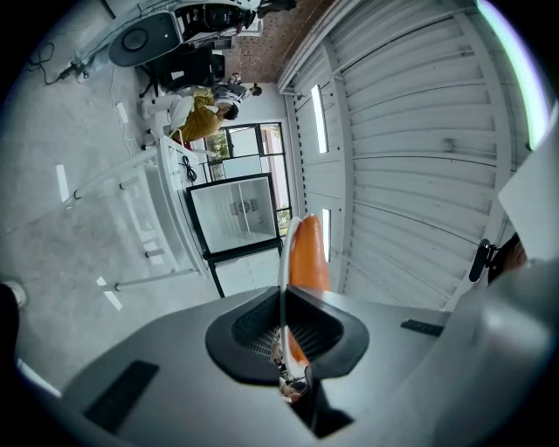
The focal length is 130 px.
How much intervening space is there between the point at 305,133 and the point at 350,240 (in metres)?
2.74

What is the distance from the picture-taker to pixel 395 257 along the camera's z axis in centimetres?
152.1

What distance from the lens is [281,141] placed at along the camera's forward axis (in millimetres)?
3486

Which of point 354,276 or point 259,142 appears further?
point 259,142

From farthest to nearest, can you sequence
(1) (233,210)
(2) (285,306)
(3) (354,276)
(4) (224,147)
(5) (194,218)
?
(4) (224,147)
(3) (354,276)
(1) (233,210)
(5) (194,218)
(2) (285,306)

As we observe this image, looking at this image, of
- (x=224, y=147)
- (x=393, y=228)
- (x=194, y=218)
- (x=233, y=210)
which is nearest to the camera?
(x=194, y=218)

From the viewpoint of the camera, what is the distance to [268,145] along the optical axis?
135.11 inches

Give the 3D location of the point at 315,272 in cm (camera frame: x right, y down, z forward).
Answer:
(3.5, 5.0, 12.3)

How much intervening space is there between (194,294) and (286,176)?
142.11 inches

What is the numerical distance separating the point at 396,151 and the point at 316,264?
195.7cm

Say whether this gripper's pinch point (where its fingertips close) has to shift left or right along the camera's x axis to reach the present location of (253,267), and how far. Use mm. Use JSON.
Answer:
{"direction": "left", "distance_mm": 162}

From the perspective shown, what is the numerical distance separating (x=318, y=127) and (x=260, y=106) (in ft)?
7.07

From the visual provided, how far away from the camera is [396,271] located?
1503mm

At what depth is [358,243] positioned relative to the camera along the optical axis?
2211 mm

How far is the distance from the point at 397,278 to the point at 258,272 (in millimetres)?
2087

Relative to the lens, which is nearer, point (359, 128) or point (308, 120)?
point (359, 128)

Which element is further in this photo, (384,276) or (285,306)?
(384,276)

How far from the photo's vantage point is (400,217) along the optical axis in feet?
4.48

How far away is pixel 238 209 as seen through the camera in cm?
89.8

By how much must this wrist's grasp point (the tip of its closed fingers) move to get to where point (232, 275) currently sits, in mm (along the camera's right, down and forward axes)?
(-276, 249, 582)

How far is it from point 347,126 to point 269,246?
6.991 feet

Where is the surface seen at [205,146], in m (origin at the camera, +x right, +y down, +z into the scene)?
(-2.022, -2.065, 3.018)

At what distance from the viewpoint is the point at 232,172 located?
2.93 m

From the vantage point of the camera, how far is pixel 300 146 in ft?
10.69

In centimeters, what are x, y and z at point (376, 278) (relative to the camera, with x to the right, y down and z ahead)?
(167.3, 98.1, 191.1)

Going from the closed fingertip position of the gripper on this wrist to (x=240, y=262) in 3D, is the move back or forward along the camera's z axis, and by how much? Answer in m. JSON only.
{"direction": "forward", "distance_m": 0.601}

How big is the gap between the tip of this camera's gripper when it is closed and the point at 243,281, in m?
0.71
